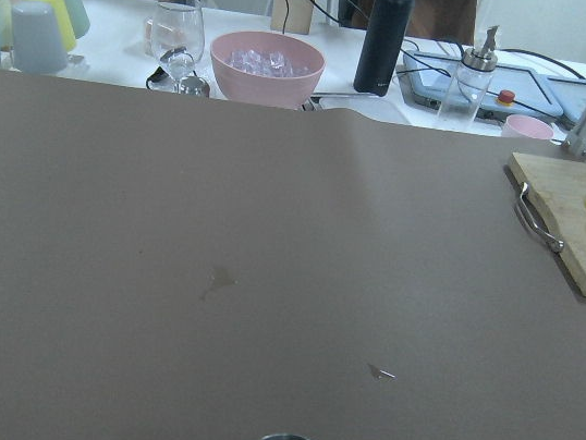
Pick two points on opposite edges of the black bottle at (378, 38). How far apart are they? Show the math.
Actual size ~ 6.5 cm
Edges: (366, 35), (399, 45)
Size in the image = sqrt((399 - 366)**2 + (45 - 35)**2) = 34 px
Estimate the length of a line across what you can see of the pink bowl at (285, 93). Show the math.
Actual size ~ 17.4 cm
Edges: (212, 61), (320, 75)
Size in the image = sqrt((320 - 212)**2 + (75 - 61)**2) = 109 px
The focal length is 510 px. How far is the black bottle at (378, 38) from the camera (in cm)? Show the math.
Depth = focal length * actual size / size in the image = 510 * 6.5 / 34 = 97.5 cm
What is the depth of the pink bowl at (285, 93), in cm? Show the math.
Depth = focal length * actual size / size in the image = 510 * 17.4 / 109 = 81.4 cm
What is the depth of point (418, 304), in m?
0.46
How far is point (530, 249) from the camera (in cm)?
53.4
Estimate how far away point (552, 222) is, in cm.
55.4
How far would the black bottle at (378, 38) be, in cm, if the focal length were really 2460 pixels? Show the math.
Depth = focal length * actual size / size in the image = 2460 * 6.5 / 34 = 470.3 cm
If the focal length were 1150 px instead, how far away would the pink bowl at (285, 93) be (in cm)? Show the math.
Depth = focal length * actual size / size in the image = 1150 * 17.4 / 109 = 183.6 cm
